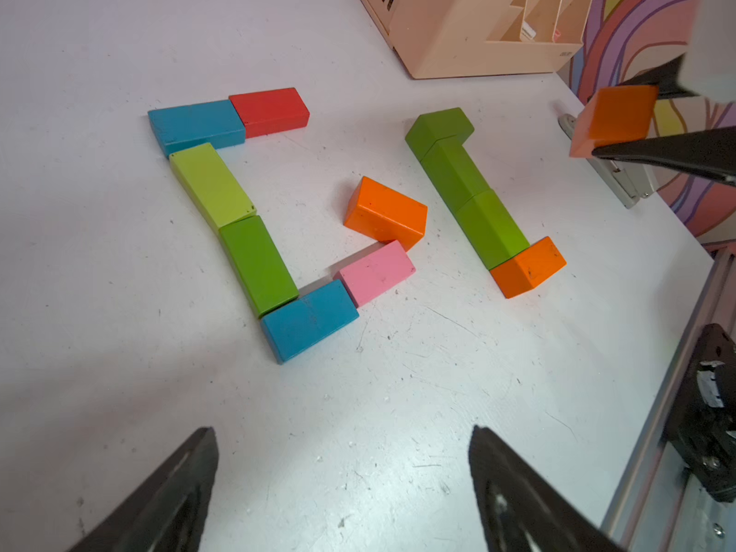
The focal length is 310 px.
* **the point at x=412, y=181 z-depth:** 30 centimeters
* **range to the point at x=318, y=390:** 20 centimeters
* **closest to lens, the point at x=266, y=531 or the point at x=534, y=464:** The point at x=266, y=531
* **the point at x=399, y=344 depth estimate:** 23 centimeters
* **range to the point at x=618, y=190:** 46 centimeters
* **camera depth of the point at x=150, y=98:** 22 centimeters
* **Euclidean the point at x=412, y=181–the point at x=318, y=390:** 20 centimeters
